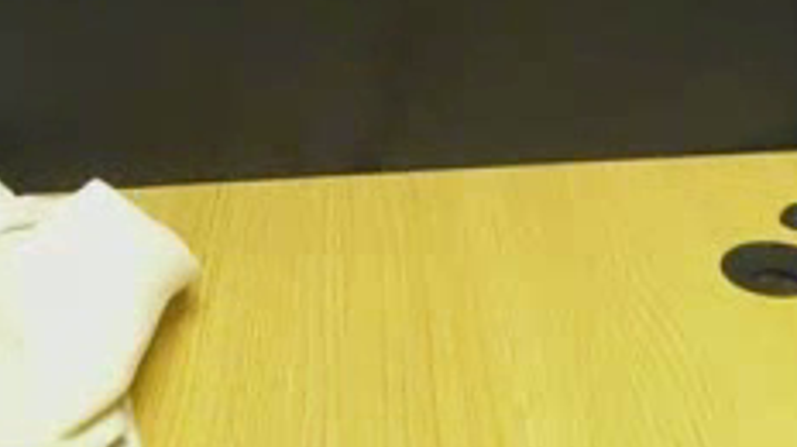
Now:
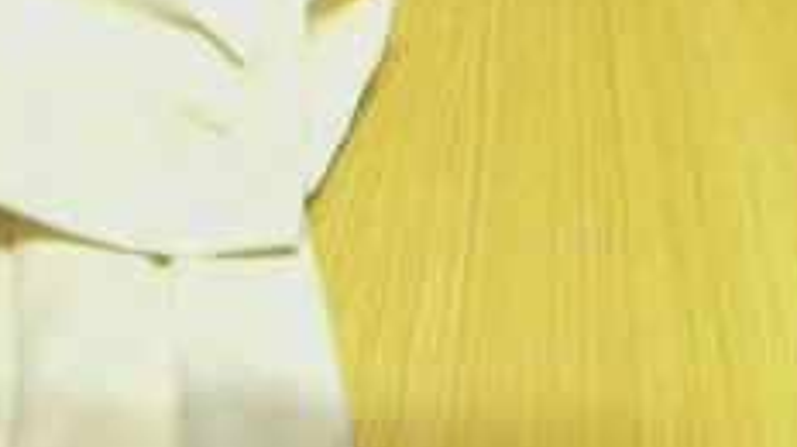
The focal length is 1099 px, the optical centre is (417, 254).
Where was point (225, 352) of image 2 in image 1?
out of view
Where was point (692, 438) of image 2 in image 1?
out of view
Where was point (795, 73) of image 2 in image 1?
[598, 412]
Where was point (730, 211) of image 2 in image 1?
out of view
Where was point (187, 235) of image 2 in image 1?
out of view
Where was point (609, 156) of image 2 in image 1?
out of view
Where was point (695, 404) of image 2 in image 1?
out of view
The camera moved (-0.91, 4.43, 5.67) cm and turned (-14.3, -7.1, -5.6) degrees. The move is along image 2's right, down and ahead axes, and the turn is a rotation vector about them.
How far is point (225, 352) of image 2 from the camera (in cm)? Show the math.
Same point in image 1: out of view, so can't triangulate
Estimated depth ≈ 25.2 cm
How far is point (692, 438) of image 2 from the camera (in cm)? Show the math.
Same point in image 1: out of view, so can't triangulate
Estimated depth ≈ 24.0 cm
